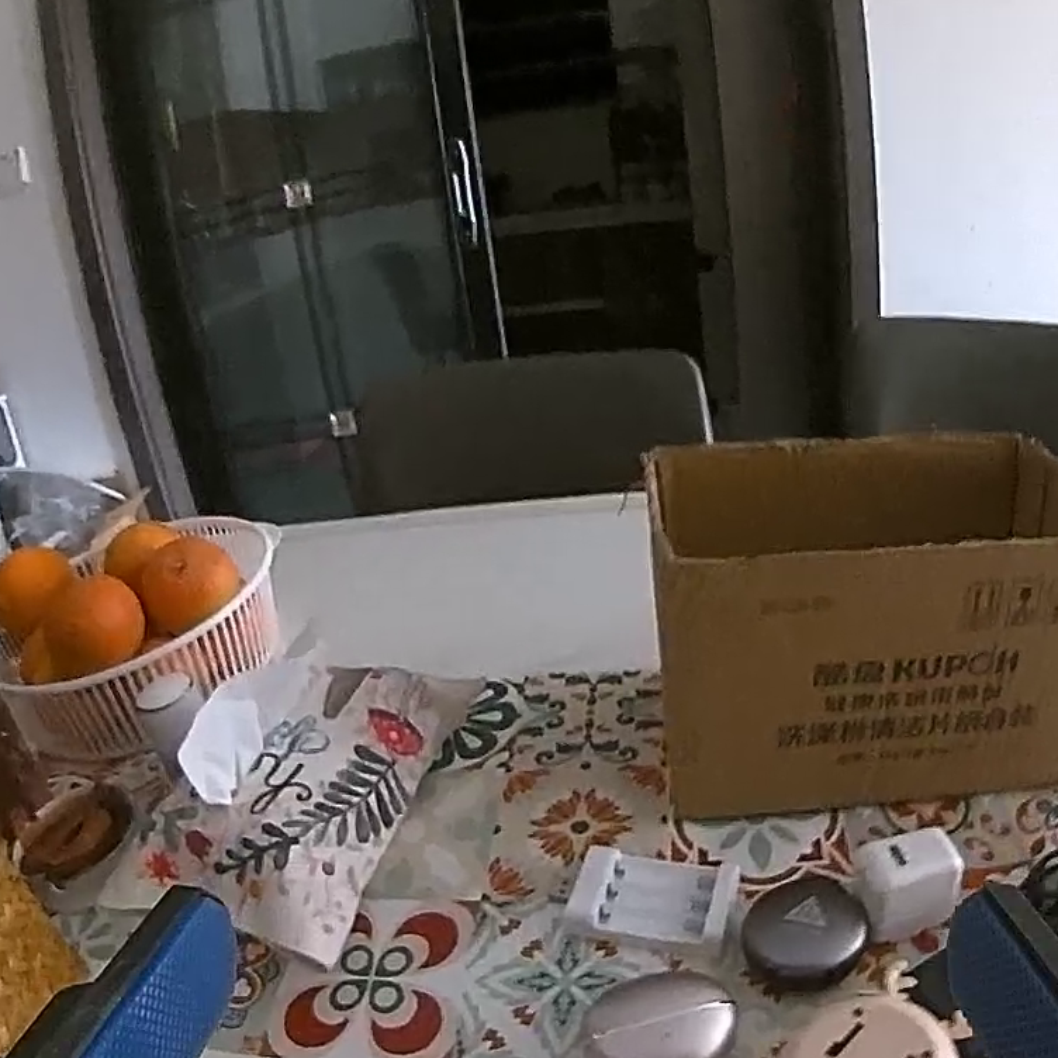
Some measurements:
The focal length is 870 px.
For the white USB plug cube at [909, 874] to have a larger x coordinate than the floral tissue pouch, which way must the x-axis increase across the image: left or right? right
Which has fewer pixel columns between it and the image's left edge: the floral tissue pouch or the white USB plug cube at [909, 874]? the floral tissue pouch
